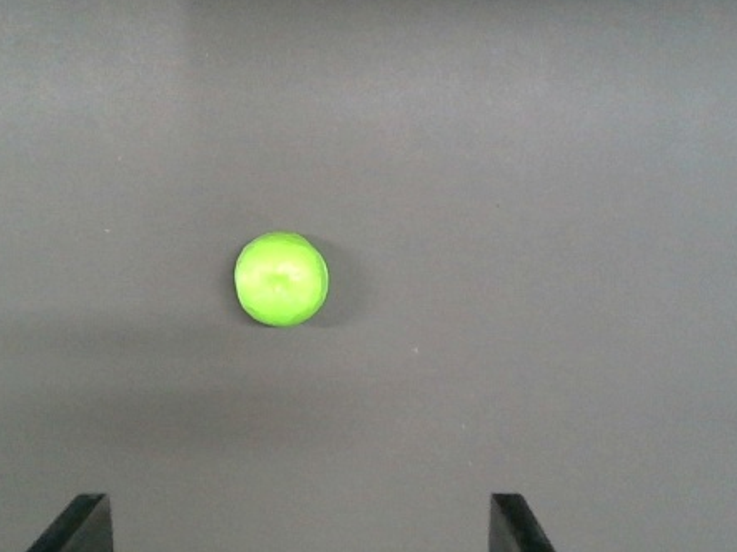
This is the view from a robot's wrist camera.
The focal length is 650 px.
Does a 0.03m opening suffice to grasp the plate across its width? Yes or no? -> no plate in this image
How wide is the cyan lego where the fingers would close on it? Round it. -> no cyan lego in view
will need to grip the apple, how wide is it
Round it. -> 0.08m
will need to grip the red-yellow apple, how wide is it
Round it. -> not visible
